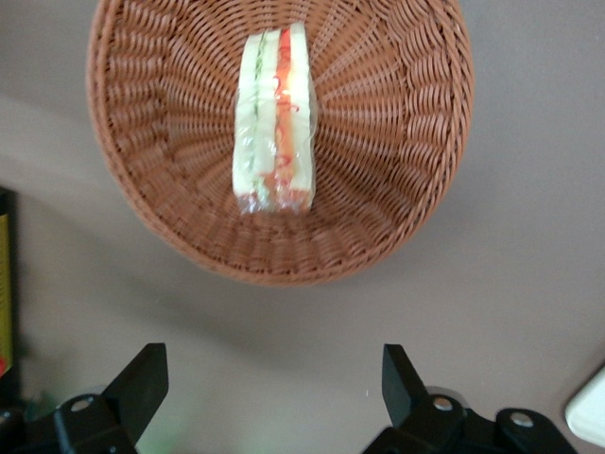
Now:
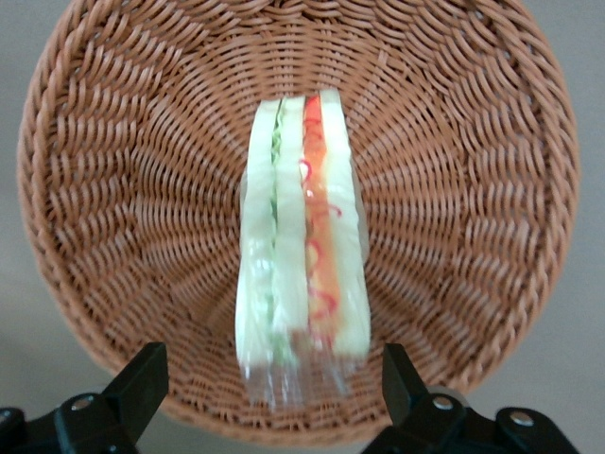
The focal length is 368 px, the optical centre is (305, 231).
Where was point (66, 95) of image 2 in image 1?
[113, 40]
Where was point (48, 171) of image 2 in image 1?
[107, 97]
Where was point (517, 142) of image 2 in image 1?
[433, 54]
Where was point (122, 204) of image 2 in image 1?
[157, 121]
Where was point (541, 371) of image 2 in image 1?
[471, 235]
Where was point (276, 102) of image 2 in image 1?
[259, 35]
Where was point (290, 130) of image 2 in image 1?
[268, 56]
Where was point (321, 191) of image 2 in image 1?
[286, 95]
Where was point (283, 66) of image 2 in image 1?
[263, 7]
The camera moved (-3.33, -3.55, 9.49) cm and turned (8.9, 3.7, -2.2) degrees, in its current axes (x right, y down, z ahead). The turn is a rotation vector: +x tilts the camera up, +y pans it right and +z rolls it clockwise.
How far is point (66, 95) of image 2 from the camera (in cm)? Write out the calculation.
Match in image 1: (113, 40)
Lens distortion: small
Without the rotation = (113, 40) rotated by (-8.9, -3.7, 2.2) degrees = (102, 95)
Parallax in x = 102 − 66 = 36 px
Pixels from centre = 102 − 305 = -203 px
Depth = (focal length × move right − pixels from centre × move ahead) ÷ parallax = (368 × (-3.33) − (-203) × 9.49) ÷ 36 = (-1225.44 − (-1926.47)) ÷ 36 = 701.03 ÷ 36 = 19.5 cm
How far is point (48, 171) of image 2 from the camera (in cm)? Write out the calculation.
Match in image 1: (107, 97)
Lens distortion: small
Without the rotation = (107, 97) rotated by (-8.9, -3.7, 2.2) degrees = (89, 147)
Parallax in x = 89 − 48 = 41 px
Pixels from centre = 89 − 305 = -216 px
Depth = (focal length × move right − pixels from centre × move ahead) ÷ parallax = (368 × (-3.33) − (-216) × 9.49) ÷ 41 = (-1225.44 − (-2049.84)) ÷ 41 = 824.4 ÷ 41 = 20.1 cm
